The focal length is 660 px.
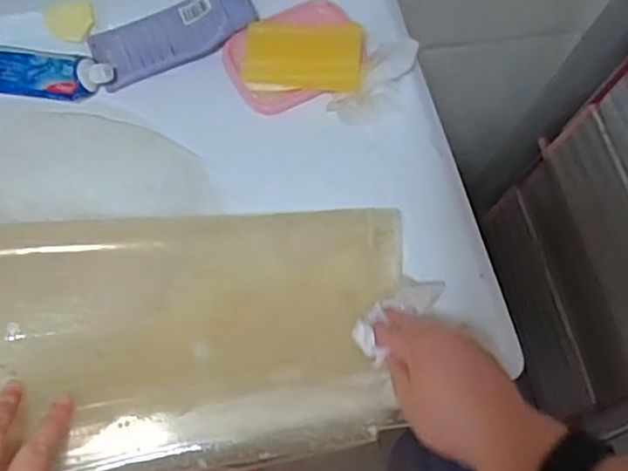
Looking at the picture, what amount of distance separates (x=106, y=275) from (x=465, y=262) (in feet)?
0.948

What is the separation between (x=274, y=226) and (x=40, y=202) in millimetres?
278

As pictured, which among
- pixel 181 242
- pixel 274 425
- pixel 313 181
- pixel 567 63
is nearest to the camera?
pixel 274 425

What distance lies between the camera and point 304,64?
630 mm

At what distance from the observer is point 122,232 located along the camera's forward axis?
539 millimetres

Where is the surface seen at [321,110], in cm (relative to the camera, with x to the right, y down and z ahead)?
(0.7, -11.9, 62.9)

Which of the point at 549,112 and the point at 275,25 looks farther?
the point at 549,112

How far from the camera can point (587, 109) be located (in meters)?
0.823

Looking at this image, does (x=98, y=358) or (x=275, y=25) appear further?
(x=275, y=25)

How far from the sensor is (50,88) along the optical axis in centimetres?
61.8

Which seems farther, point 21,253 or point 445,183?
point 445,183

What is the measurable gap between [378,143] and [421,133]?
4.1cm

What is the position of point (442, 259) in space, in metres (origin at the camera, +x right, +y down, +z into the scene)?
(0.109, 0.020, 0.561)

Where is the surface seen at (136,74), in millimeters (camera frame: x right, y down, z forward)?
(-167, -152, 626)

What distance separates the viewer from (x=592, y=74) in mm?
793

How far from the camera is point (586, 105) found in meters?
0.828

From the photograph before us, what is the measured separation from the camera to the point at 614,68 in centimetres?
76.2

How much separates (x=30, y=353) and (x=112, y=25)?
0.331 metres

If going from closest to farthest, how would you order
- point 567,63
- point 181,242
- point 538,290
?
point 181,242 → point 567,63 → point 538,290

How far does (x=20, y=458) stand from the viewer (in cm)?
43.3

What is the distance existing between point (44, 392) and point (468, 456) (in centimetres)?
30.0

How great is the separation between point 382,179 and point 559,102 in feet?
1.268

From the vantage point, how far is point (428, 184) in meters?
0.584
